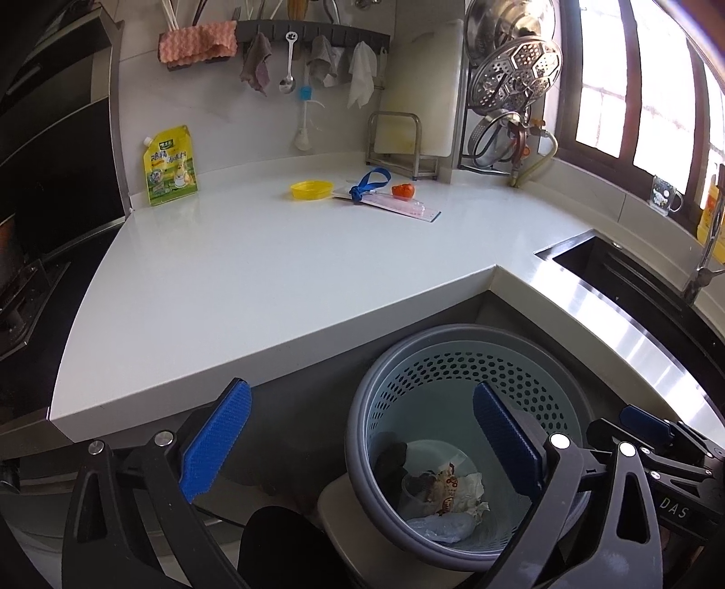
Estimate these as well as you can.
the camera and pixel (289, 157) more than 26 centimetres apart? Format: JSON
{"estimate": true}
